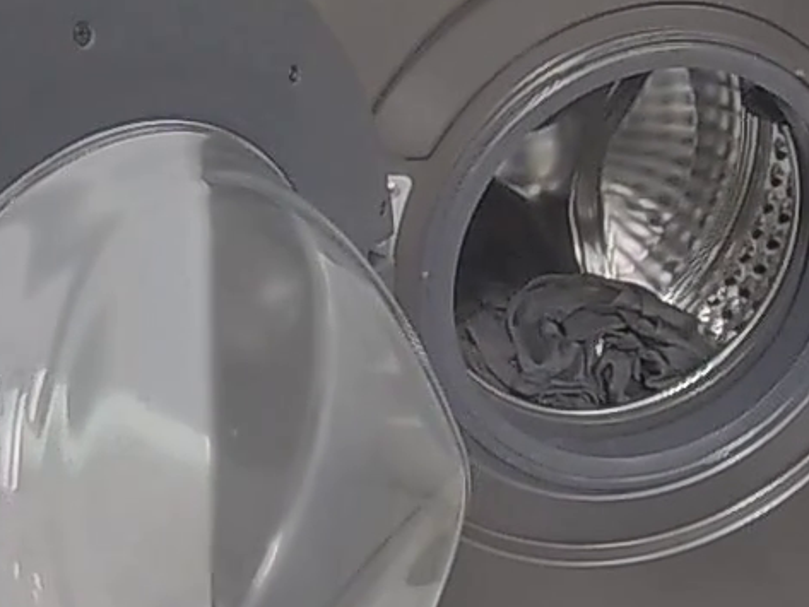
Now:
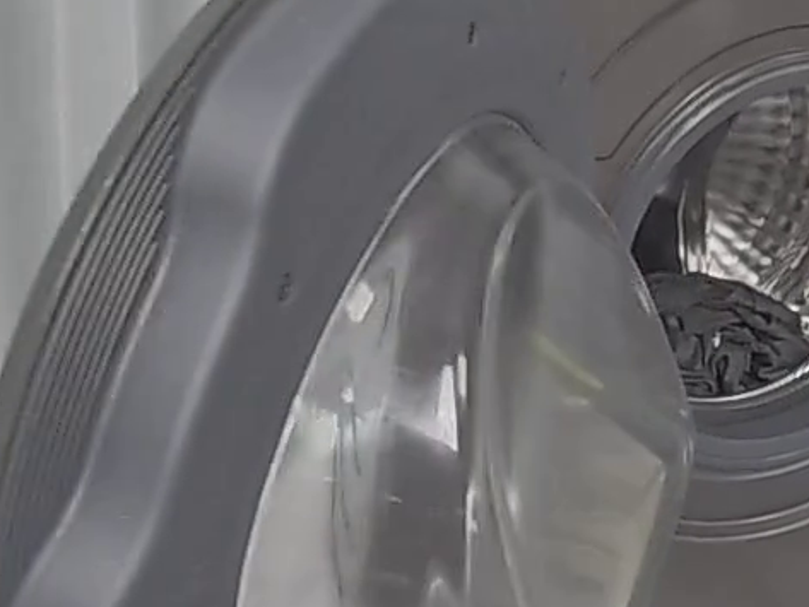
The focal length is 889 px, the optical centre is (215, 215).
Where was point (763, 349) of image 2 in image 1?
[651, 356]
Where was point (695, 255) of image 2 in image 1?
[592, 255]
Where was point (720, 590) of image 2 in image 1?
out of view
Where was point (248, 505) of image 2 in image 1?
out of view
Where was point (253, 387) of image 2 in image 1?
out of view
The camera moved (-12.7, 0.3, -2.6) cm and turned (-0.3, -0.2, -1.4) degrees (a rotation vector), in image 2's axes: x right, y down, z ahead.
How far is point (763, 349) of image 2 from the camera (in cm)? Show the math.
Same point in image 1: (651, 356)
Lens distortion: too large to triangulate
Depth ~ 71.2 cm
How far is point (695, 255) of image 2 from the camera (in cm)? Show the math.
Same point in image 1: (592, 255)
Lens distortion: too large to triangulate
Depth ~ 85.5 cm
